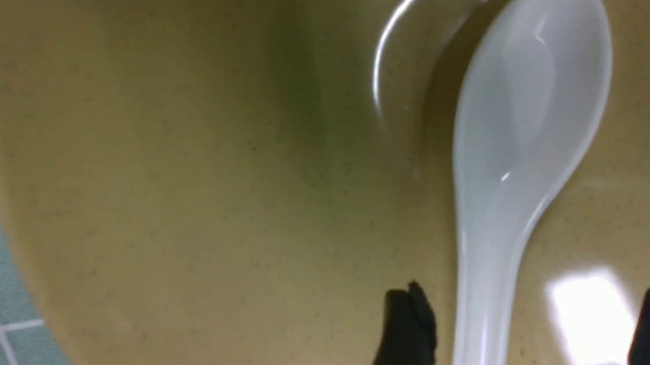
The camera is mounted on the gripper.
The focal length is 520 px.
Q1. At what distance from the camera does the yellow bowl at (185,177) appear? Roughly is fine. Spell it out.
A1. one hundred forty-six millimetres

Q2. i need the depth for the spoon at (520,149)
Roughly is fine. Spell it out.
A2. one hundred sixty-seven millimetres

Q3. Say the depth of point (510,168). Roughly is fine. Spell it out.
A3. one hundred sixty-eight millimetres

